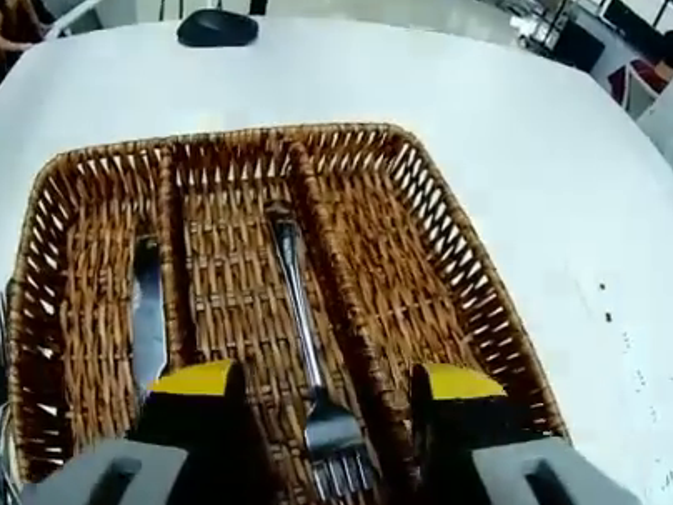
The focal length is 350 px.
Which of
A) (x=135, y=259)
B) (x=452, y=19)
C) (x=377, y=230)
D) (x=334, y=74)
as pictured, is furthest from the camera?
(x=452, y=19)

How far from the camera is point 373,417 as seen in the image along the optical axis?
164 mm

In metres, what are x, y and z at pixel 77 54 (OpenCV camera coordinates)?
(-0.323, -0.239, 0.297)

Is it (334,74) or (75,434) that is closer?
(75,434)

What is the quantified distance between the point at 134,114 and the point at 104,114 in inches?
1.30

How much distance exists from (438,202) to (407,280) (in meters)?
0.054

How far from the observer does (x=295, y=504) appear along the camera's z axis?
0.470 ft

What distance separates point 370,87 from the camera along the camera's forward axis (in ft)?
1.128

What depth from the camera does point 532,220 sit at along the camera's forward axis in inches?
11.31

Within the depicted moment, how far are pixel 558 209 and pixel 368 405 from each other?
0.909 feet

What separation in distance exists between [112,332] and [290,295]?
0.107 metres

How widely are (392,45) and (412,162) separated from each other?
279mm

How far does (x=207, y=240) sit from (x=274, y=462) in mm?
137

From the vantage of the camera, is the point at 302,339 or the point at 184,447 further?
the point at 302,339

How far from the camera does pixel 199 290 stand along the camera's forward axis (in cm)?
19.4

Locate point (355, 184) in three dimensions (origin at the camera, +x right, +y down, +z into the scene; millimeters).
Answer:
(14, -51, 259)

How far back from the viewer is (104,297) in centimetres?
17.5

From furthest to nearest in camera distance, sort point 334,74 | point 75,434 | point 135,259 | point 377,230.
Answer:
1. point 334,74
2. point 377,230
3. point 135,259
4. point 75,434

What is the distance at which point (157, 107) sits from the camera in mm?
271

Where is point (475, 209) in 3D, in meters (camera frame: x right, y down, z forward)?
(0.117, -0.034, 0.278)

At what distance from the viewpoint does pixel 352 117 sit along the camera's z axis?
1.015 ft

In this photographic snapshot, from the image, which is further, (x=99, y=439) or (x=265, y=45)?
(x=265, y=45)

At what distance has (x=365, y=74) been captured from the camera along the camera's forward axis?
0.357 m
